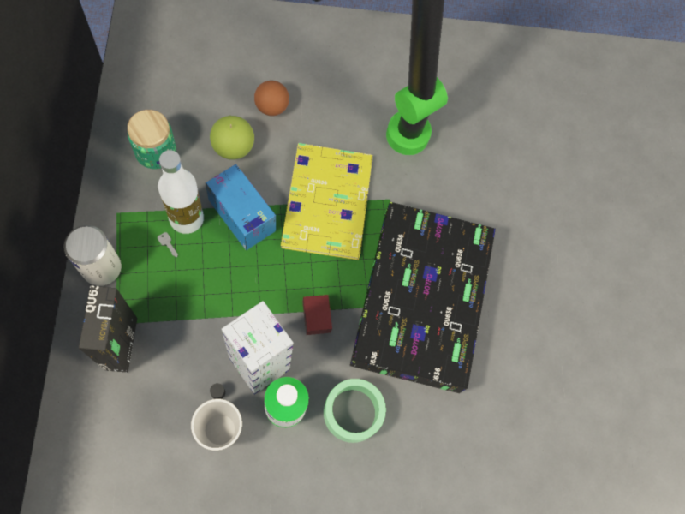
Please report the distance between the lens and the can at (92, 255).
I'd say 114.3 centimeters.
Compute the depth of the box at (258, 347) in camera coordinates.
Roughly 102.5 centimeters from the viewpoint.
What is the distance between the can at (92, 255) and the box at (258, 347), measured point to point?
roughly 32.2 centimeters
Work out how far the block at (317, 314) is from the camera's viewpoint.
About 123.8 centimeters.
If you stretched a string from the block at (317, 314) straight to the cup at (216, 424), how long would it be?
approx 24.3 centimeters
How far away does point (578, 360) sit from the point where this was shot?
Somewhere near 129.0 centimeters.
What distance is the cup at (216, 424) from the camera at?
I'd estimate 119.4 centimeters.
